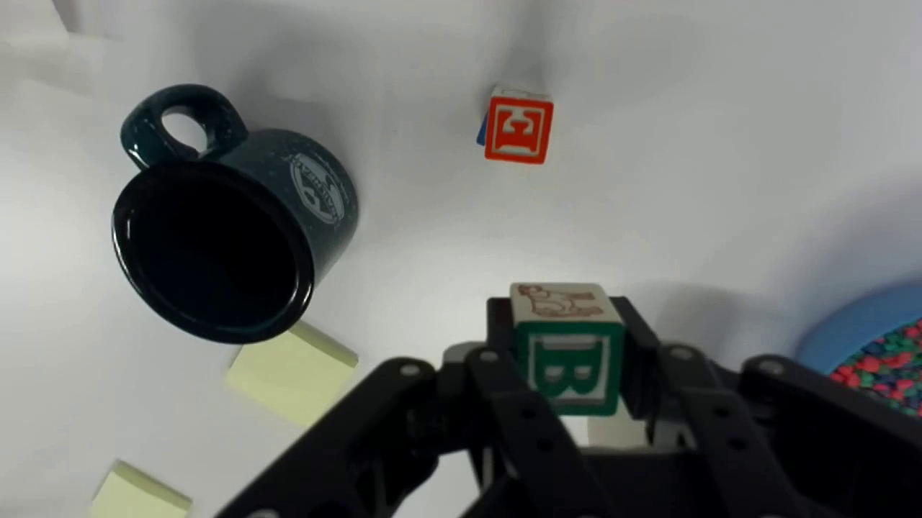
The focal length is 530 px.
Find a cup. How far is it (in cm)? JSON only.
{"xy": [235, 214], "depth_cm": 27.7}
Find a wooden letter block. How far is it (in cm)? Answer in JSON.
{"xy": [565, 315], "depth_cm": 15.1}
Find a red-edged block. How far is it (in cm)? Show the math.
Pixel: (520, 114)
Endpoints: (487, 121), (550, 129)
Size in pixels = √((550 - 487)² + (129 - 121)²) = 64 px
Real size ≈ 2.8 cm
Distance = focal length · real size / size in pixels = 530 · 2.8 / 64 = 23.2 cm
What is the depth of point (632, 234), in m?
0.327
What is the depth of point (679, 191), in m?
0.311
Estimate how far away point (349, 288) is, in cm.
37.1
